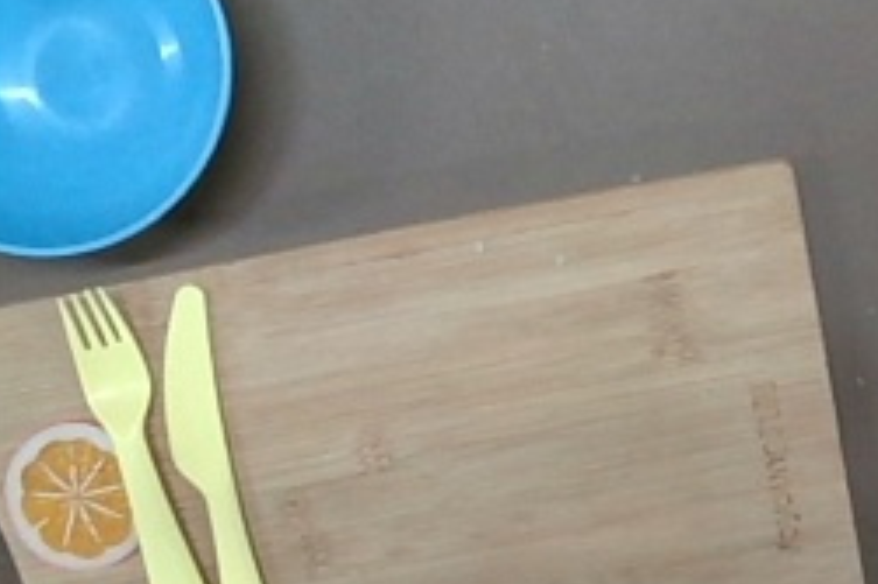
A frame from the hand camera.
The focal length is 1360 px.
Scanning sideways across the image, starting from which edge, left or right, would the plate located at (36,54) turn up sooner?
Left.
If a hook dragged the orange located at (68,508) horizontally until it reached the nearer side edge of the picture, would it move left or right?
Left.
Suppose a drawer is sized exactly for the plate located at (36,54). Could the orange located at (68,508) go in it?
Yes.
